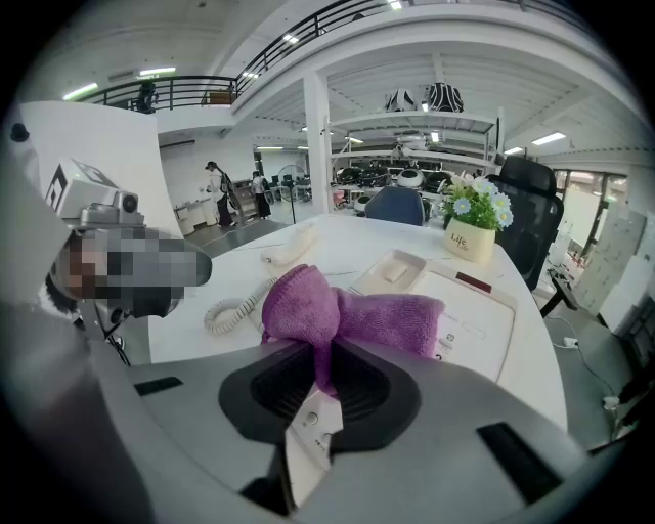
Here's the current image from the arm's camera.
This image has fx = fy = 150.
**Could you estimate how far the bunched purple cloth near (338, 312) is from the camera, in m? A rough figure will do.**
0.11 meters

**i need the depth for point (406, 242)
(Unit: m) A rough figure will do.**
0.38 meters

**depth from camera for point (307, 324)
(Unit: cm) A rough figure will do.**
10 centimeters

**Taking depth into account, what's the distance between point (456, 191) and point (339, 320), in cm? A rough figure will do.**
37 centimeters

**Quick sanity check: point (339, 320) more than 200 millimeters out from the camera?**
No

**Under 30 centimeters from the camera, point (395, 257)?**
Yes

